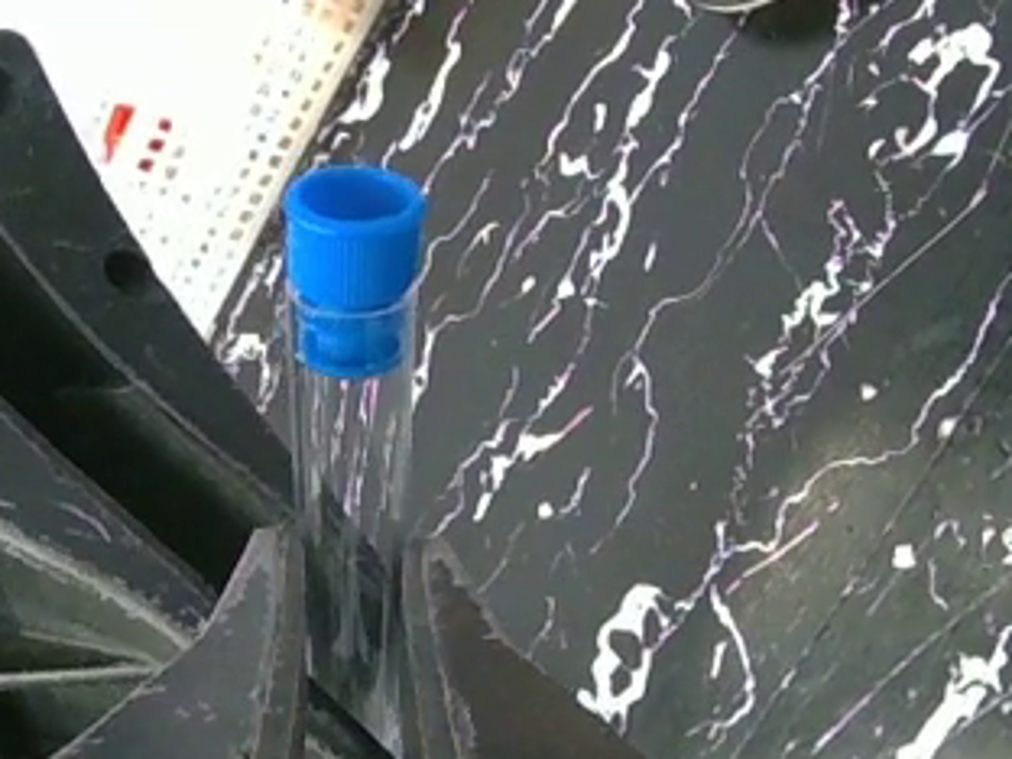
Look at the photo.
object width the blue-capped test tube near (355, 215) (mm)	12
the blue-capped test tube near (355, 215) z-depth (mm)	122
